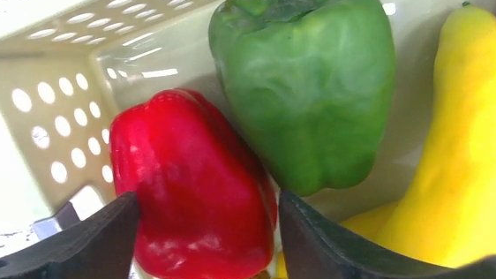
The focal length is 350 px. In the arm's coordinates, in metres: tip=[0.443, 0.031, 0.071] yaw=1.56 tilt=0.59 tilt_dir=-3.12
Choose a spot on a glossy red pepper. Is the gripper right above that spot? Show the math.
Glossy red pepper: at (202, 187)
Spot straight below the gripper: (209, 197)
Offset right in the image ≈ -0.002 m
Offset up in the image ≈ 0.010 m
Image right, in the arm's axes = (cos(yaw), sin(yaw)) = (cos(1.56), sin(1.56)) = (0.011, 1.000)
Image up, in the arm's axes = (-sin(yaw), cos(yaw)) = (-1.000, 0.011)
Move = offset right × image right + offset up × image up = -0.002 × (0.011, 1.000) + 0.010 × (-1.000, 0.011) = (-0.010, -0.002) m
Target = tip + move = (0.443, 0.031) + (-0.010, -0.002) = (0.433, 0.029) m
Length of the move = √((-0.010)² + (-0.002)²) = 0.010 m
Lined up (within 0.02 m)? 0.010 < 0.02, so yes
